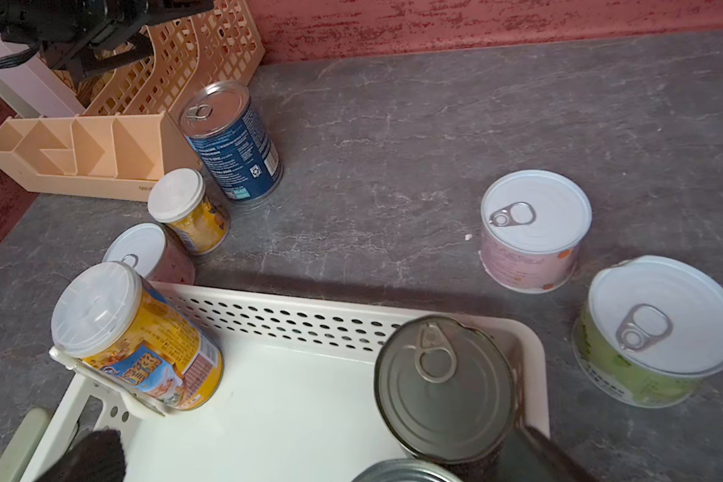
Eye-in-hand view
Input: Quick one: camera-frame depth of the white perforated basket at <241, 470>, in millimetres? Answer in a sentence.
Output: Its depth is about 333mm.
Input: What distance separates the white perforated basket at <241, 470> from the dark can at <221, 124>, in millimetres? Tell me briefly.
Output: Around 301mm.
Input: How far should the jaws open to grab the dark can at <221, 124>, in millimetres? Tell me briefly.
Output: 77mm or so.
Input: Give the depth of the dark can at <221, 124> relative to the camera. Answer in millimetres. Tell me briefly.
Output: About 431mm from the camera.
